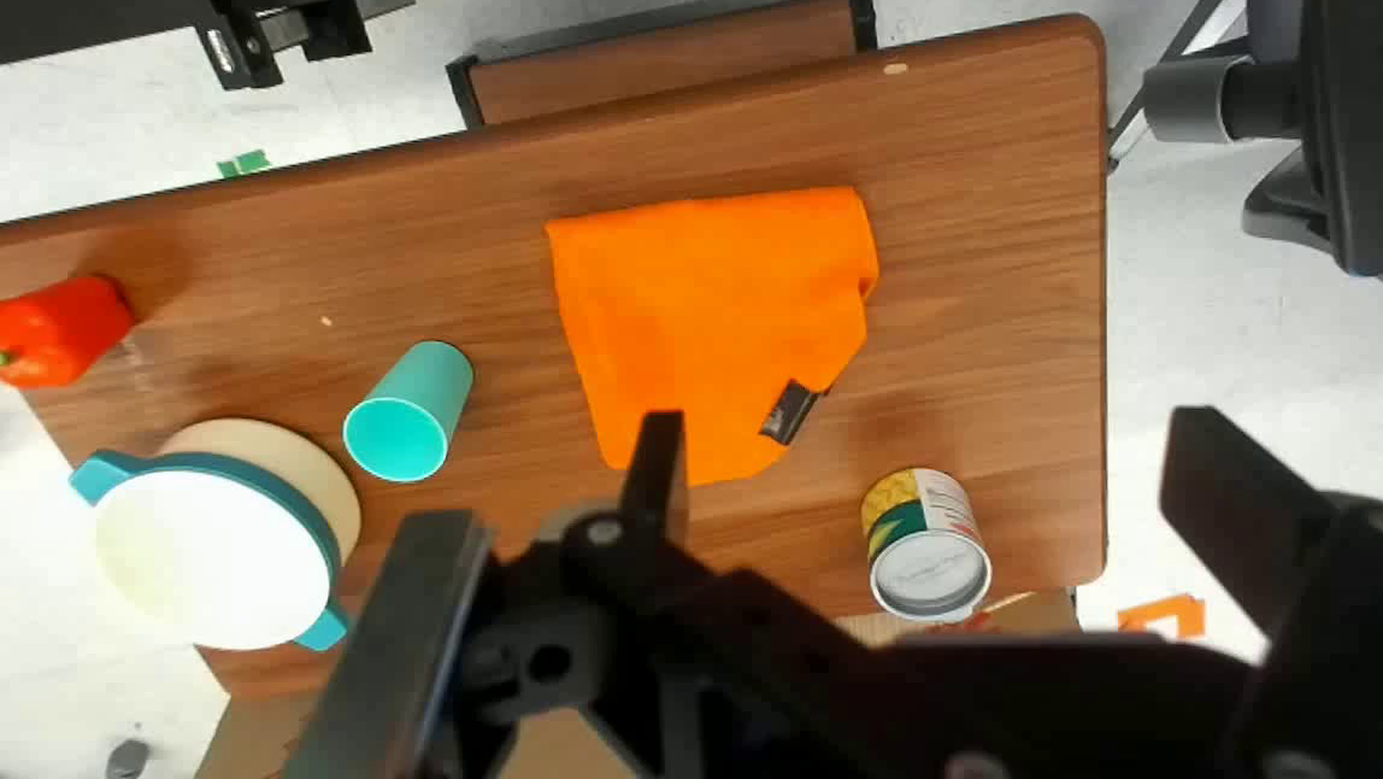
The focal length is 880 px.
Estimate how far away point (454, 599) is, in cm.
9.9
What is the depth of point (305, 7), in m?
0.421
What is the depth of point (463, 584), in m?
0.101
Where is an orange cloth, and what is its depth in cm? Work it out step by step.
Location: (712, 321)
Endpoints: (573, 361), (865, 316)
Span in pixels = √((865 - 573)² + (361 - 316)²) = 295 px
Real span ≈ 15.7 cm
Distance from the camera = focal length × real span / span in pixels = 880 × 15.7 / 295 = 46.8 cm
